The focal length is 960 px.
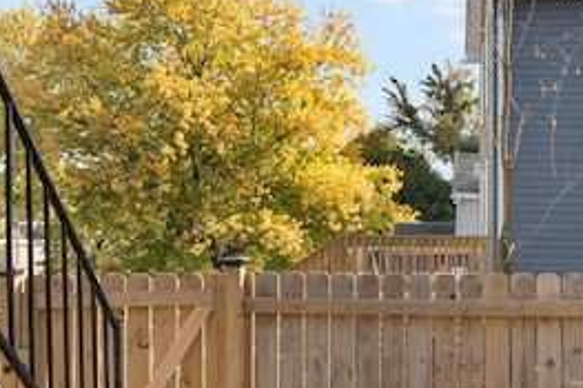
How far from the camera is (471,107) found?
40.4 meters

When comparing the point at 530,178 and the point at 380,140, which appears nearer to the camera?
the point at 530,178

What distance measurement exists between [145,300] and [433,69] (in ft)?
124

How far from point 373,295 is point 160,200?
10.7 metres

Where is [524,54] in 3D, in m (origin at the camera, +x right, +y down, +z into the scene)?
(3.21, -1.93, 13.27)

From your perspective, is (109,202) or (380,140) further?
(380,140)

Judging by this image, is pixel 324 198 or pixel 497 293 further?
pixel 324 198

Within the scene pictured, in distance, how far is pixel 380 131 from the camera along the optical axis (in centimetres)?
3789

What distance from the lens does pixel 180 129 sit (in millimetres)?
15498

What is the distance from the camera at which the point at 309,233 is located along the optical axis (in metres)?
16.7

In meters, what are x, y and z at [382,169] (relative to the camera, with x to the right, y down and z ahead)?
(1.62, -0.43, 17.14)

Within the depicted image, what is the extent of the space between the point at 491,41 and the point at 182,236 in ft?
19.1

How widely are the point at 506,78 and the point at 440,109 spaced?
32.5 m

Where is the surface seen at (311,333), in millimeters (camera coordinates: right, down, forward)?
(111, 780, 5362)

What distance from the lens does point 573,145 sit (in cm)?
1336

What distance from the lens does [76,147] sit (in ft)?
53.1

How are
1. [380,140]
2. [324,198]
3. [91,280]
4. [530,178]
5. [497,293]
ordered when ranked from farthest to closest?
1. [380,140]
2. [324,198]
3. [530,178]
4. [497,293]
5. [91,280]

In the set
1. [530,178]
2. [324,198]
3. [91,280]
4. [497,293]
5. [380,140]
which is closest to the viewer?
[91,280]

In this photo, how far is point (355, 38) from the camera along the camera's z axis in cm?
1605

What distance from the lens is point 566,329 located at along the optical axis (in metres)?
5.19

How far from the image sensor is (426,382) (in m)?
5.26

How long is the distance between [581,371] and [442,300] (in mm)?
877

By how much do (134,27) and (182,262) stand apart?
3794mm
